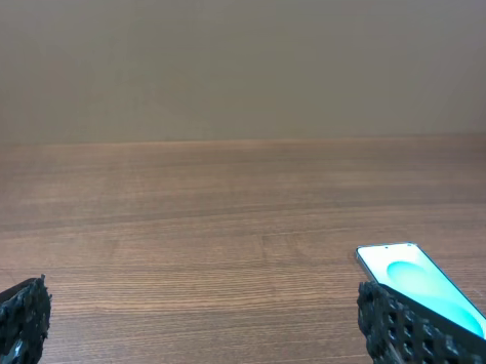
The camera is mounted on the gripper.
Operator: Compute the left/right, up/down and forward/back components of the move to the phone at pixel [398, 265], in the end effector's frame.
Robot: It's 19.0 centimeters right, 15.1 centimeters down and 19.1 centimeters forward in the gripper's frame.
